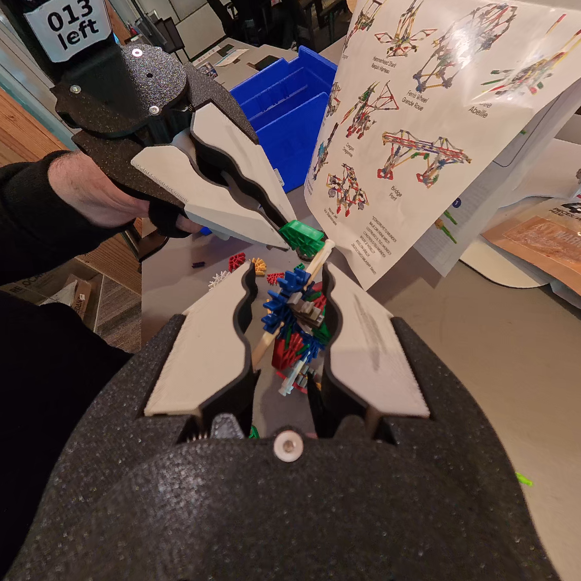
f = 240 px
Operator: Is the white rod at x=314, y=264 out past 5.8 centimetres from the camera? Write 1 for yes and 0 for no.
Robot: 1
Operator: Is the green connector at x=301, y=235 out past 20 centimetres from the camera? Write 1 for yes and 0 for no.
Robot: 0
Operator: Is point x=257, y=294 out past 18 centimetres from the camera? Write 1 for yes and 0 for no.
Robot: 1
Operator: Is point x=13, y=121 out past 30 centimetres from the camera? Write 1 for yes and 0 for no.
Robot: 1
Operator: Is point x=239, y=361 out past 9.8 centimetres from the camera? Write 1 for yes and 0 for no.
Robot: 0
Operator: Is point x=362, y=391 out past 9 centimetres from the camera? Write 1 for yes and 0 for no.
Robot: 0
